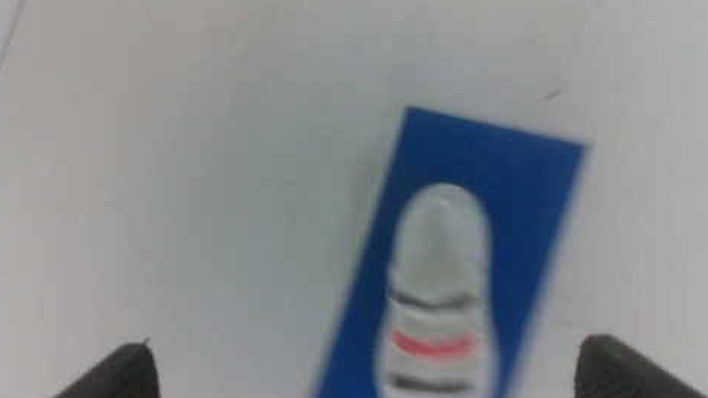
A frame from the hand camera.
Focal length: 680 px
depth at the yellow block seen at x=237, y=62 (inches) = not in this picture
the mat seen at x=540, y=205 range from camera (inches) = 14
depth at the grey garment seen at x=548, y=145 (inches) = no grey garment visible
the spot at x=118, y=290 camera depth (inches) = 16
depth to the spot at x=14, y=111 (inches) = 18
